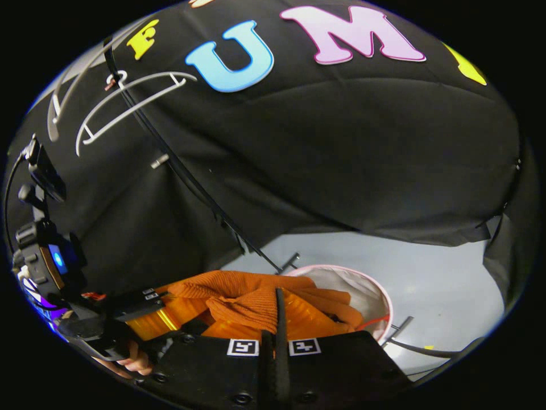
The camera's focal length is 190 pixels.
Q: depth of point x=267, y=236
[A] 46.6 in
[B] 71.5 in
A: A
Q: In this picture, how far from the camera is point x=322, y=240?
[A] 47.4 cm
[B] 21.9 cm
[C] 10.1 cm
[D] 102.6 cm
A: D
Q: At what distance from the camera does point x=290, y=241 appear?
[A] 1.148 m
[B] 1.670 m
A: A
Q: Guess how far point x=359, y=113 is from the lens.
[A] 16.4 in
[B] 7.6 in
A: A
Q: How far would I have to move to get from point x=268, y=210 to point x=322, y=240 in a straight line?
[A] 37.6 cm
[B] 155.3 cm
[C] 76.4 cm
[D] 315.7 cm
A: A
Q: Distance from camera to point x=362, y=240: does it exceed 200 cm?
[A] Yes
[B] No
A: B
